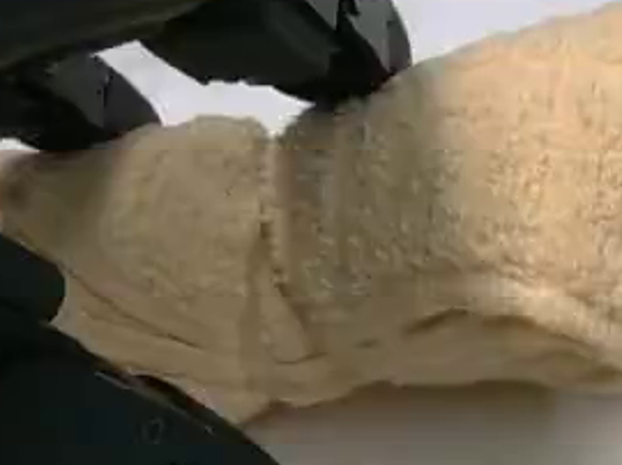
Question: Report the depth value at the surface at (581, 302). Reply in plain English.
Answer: The surface at (581, 302) is at a depth of 13.2 centimetres.

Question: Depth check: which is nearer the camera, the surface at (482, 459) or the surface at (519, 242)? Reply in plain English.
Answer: Comparing the surface at (482, 459) with the surface at (519, 242), the nearer to the camera is the surface at (519, 242).

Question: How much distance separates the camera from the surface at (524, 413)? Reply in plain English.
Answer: The surface at (524, 413) sits 17.3 centimetres from the camera.

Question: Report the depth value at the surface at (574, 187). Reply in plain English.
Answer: The depth of the surface at (574, 187) is 13.4 centimetres.

